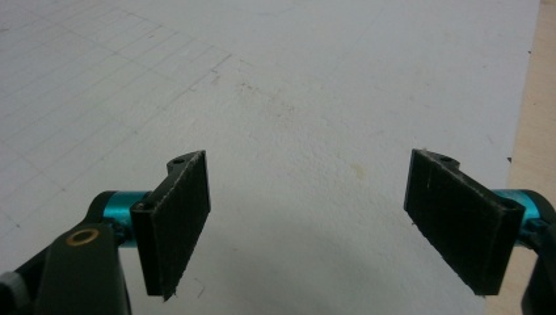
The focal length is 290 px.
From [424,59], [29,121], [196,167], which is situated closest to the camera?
[196,167]

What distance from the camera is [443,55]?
0.733ft

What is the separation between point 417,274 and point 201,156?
10.6cm

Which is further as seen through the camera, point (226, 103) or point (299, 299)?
point (226, 103)

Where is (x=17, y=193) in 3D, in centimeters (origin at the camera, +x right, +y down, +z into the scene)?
(-13.7, 1.9, 15.0)

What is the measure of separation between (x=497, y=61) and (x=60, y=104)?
0.320 m

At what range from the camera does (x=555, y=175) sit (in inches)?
7.06

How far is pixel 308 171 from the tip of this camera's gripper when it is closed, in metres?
0.046

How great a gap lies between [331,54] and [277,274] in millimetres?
169

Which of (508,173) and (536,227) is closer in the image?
(536,227)

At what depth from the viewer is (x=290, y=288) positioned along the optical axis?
0.122 meters

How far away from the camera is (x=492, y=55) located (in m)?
0.224

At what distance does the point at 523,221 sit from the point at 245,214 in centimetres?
10.7

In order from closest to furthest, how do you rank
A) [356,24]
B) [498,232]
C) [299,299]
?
1. [498,232]
2. [299,299]
3. [356,24]

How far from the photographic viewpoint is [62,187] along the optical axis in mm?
152

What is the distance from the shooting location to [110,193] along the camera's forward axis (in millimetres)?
76

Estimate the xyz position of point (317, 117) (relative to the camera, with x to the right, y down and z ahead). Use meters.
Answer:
(0.026, -0.025, 0.182)

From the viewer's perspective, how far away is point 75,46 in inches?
9.00

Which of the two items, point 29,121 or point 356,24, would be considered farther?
point 356,24

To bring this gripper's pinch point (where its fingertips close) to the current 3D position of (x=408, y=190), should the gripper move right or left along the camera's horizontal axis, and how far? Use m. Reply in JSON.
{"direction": "right", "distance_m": 0.038}

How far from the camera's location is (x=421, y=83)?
0.666 feet

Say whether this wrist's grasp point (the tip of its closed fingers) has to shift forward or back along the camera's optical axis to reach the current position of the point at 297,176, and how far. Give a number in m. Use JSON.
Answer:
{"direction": "forward", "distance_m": 0.044}

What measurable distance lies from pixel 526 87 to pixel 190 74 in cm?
26.8

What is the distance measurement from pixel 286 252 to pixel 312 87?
0.382 feet

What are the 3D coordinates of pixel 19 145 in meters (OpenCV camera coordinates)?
(-0.154, -0.007, 0.169)

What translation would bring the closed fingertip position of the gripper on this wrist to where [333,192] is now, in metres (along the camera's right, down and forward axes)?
(0.021, 0.012, 0.038)

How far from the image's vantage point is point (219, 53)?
0.732 ft
